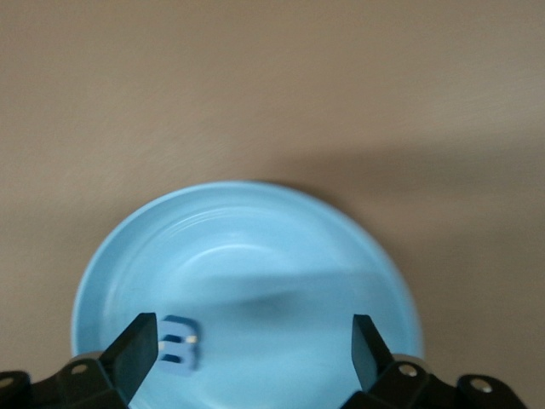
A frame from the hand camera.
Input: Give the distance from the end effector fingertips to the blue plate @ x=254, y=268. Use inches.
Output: approximately 1.8 in
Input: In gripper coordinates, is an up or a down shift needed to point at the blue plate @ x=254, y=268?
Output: up
